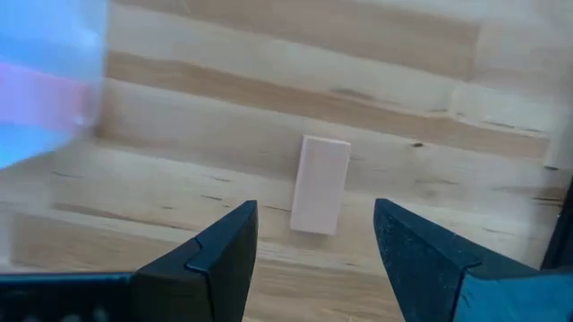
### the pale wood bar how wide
34 mm

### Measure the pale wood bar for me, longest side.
68 mm

